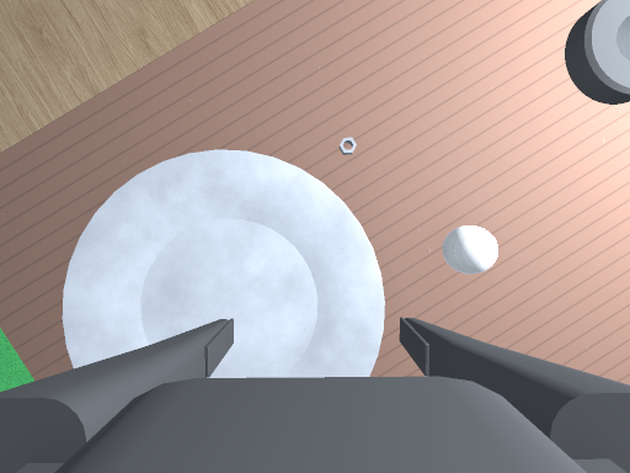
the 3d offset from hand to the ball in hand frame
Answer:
right by 4.6 in, up by 1.4 in, forward by 2.6 in
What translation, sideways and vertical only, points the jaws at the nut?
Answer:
right by 1.0 in, up by 4.7 in
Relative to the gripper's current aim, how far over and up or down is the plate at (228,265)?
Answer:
left by 3.0 in, up by 0.8 in
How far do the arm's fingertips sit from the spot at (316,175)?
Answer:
5.6 in
